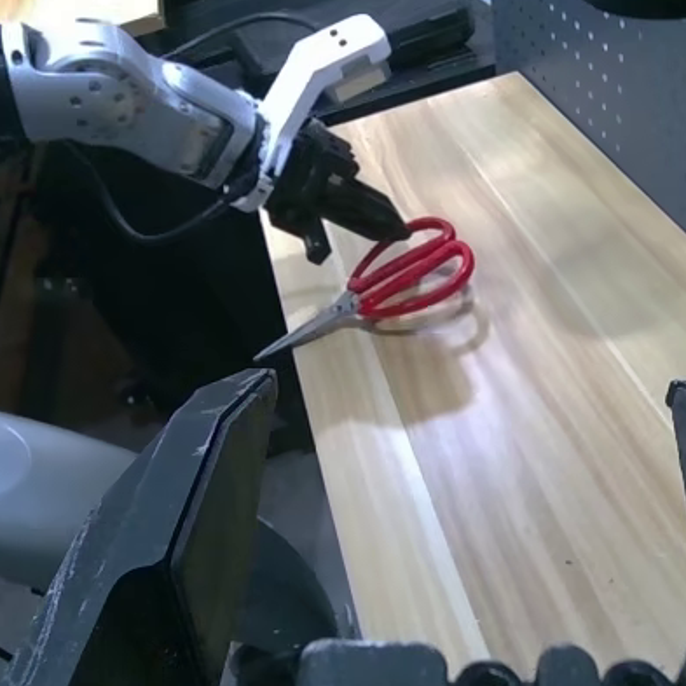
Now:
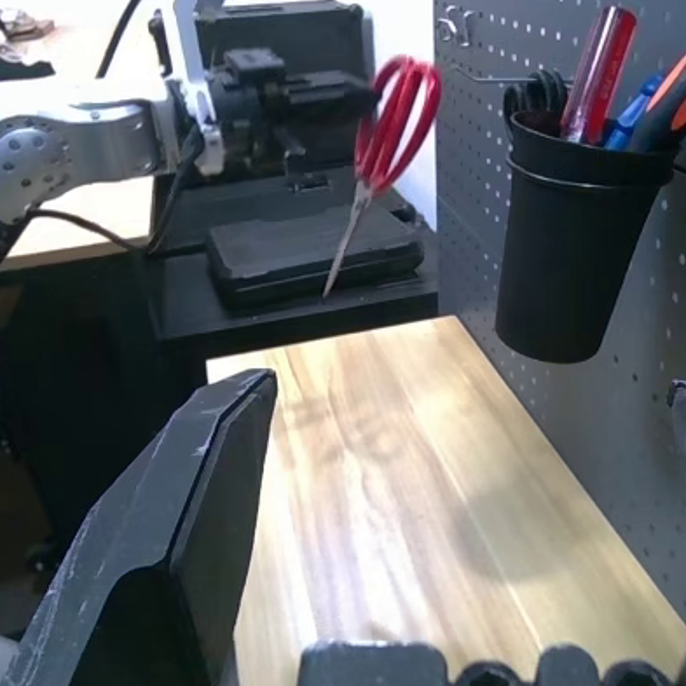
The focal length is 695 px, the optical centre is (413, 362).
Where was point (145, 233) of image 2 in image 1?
[157, 14]
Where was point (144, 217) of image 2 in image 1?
out of view
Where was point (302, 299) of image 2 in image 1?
hidden
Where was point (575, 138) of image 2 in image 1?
out of view
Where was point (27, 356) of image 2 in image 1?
[67, 184]
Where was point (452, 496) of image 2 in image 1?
[534, 257]
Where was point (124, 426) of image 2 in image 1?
[181, 250]
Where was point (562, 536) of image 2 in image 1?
[665, 286]
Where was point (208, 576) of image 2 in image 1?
on the gripper
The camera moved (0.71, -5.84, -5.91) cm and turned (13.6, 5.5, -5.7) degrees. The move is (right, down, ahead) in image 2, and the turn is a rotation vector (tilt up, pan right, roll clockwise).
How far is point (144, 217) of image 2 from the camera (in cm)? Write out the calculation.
Match in image 1: out of view, so can't triangulate
Depth by eye ≈ 78.8 cm
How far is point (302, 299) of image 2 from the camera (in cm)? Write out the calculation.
Match in image 1: hidden, so can't triangulate
Depth by eye ≈ 108.0 cm
